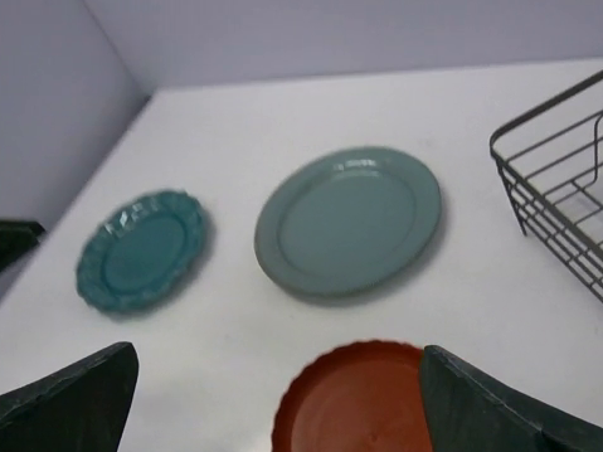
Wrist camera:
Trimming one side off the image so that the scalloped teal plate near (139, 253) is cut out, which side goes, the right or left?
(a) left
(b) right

a

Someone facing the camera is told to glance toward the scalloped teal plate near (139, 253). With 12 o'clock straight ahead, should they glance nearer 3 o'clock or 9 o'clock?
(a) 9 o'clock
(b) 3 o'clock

b

